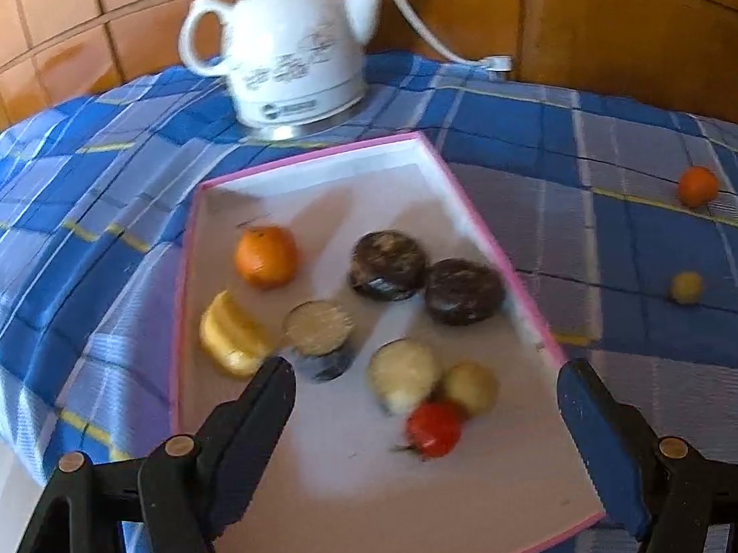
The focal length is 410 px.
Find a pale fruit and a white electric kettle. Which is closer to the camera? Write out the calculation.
Pale fruit: pixel (470, 386), depth ≈ 18.0 cm
White electric kettle: pixel (295, 61), depth ≈ 33.6 cm
Depths: 18.0 < 33.6
Answer: pale fruit
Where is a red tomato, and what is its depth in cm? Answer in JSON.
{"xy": [433, 428], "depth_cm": 16.5}
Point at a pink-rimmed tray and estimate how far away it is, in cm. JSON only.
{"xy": [482, 231], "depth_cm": 24.4}
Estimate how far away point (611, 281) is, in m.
0.26
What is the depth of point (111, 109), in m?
0.52
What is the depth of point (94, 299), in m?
0.24
